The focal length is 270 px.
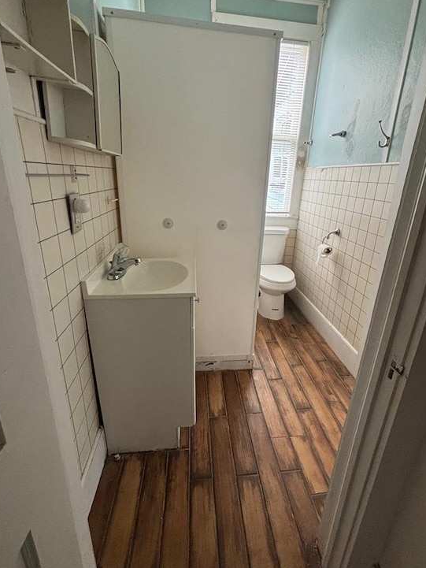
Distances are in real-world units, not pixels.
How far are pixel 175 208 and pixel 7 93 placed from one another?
1144mm

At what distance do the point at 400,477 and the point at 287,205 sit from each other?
8.37 feet

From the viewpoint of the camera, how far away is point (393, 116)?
58.6 inches

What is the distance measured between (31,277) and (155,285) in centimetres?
102

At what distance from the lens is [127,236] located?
165 cm

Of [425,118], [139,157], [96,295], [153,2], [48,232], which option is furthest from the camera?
[153,2]

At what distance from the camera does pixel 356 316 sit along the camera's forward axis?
1.90 metres

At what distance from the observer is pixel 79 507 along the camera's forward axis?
790 millimetres

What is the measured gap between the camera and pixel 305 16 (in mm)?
2202

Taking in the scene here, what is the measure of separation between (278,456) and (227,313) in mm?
862

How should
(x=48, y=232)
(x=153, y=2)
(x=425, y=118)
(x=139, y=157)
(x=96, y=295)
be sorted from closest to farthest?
(x=425, y=118) → (x=48, y=232) → (x=96, y=295) → (x=139, y=157) → (x=153, y=2)

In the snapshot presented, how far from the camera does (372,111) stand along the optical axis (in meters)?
1.67

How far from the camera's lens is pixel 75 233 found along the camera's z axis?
1.06 meters

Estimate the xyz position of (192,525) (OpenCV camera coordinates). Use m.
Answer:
(-0.08, 0.98, 1.16)

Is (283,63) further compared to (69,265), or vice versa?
(283,63)

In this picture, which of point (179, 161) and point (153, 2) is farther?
point (153, 2)

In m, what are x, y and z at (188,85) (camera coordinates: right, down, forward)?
(-0.13, -1.05, 1.36)

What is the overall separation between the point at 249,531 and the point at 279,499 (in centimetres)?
19

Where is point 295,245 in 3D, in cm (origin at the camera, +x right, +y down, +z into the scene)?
(94, -44, 292)

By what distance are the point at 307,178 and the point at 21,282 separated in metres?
2.75

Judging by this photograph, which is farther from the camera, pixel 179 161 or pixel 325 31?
pixel 325 31

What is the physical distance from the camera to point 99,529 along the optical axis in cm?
115

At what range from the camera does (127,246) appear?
1616mm
